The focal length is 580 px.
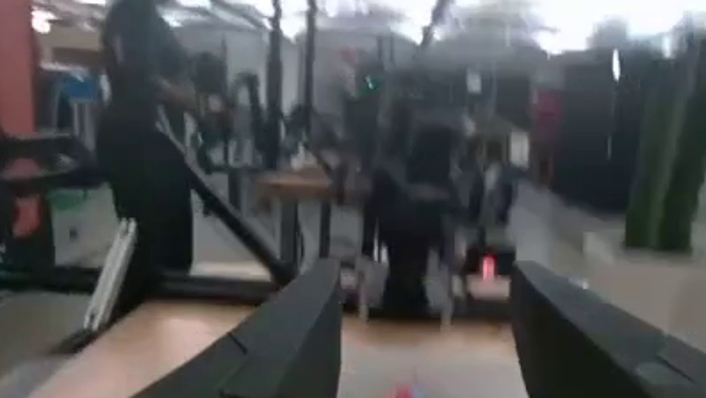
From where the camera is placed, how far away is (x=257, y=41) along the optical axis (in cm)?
339.9

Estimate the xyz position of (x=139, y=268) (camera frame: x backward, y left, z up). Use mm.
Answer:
(-793, 289, -95)

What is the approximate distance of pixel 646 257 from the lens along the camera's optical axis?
1.863 feet

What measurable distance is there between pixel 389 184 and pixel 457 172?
0.076 m

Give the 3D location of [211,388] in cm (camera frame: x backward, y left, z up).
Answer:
(-6.1, 1.5, -2.0)

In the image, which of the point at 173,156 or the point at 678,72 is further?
the point at 173,156

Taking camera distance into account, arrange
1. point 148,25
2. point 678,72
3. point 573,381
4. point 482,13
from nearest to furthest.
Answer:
point 573,381 < point 678,72 < point 148,25 < point 482,13

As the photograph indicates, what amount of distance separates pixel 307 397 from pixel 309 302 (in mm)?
14

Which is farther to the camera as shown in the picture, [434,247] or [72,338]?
[434,247]

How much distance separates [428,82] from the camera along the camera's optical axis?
2.301 ft

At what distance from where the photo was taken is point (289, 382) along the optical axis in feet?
0.215

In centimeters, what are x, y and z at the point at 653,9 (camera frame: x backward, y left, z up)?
(-396.2, -215.2, 135.4)

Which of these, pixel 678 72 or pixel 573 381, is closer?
pixel 573 381

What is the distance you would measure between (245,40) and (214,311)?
112.56 inches

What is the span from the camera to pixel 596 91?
4.053 meters

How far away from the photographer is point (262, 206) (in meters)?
2.319

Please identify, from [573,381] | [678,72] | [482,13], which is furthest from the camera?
[482,13]

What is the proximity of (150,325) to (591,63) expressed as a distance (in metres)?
4.035

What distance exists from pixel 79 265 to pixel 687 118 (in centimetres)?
84.1

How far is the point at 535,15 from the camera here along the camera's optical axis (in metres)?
4.029

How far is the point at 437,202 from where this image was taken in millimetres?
619

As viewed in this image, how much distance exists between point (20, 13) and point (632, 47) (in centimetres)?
380.1

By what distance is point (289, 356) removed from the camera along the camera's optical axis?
68 mm
